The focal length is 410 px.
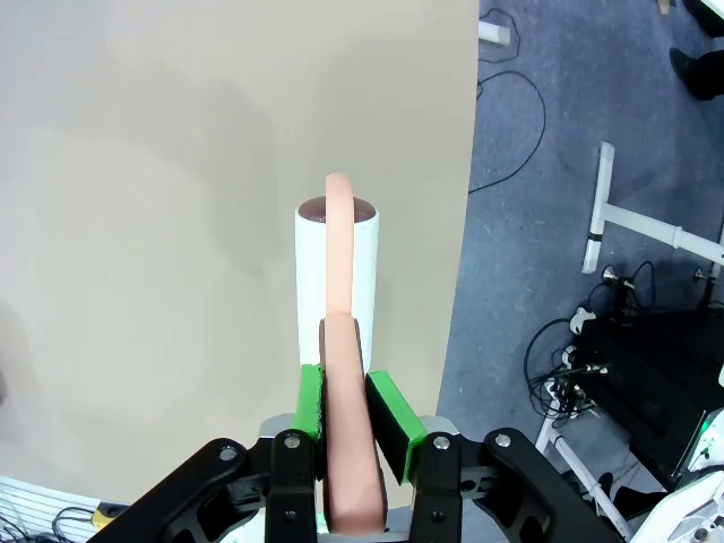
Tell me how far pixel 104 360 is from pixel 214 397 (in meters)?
0.12

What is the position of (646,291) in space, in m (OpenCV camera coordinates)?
(1.184, 0.050, 1.424)

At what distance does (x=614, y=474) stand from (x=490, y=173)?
1810mm

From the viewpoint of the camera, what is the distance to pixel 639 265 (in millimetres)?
1374

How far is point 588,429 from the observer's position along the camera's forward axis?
1.58 metres

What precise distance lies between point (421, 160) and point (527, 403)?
56.68 inches

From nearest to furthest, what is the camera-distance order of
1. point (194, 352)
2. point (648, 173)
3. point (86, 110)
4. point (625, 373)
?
point (86, 110), point (194, 352), point (625, 373), point (648, 173)

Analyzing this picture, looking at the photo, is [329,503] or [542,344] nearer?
[329,503]

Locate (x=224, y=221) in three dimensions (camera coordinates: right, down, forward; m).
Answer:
(-0.113, -0.047, 0.316)

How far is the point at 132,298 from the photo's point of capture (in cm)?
32.3

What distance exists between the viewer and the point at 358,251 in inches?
7.37

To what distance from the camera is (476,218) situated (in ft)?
3.96

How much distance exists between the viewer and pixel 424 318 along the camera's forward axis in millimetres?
372

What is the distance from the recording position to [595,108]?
1.15 metres

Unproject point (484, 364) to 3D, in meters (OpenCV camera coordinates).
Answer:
(0.429, 0.303, 1.385)

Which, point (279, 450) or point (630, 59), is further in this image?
point (630, 59)

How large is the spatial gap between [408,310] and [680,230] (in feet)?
3.35

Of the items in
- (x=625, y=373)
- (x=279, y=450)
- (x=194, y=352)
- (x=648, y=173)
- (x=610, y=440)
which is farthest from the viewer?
(x=610, y=440)

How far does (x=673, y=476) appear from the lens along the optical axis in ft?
2.72

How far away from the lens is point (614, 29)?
1.06m

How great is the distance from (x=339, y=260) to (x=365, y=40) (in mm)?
215

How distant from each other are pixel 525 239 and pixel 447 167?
1.03m
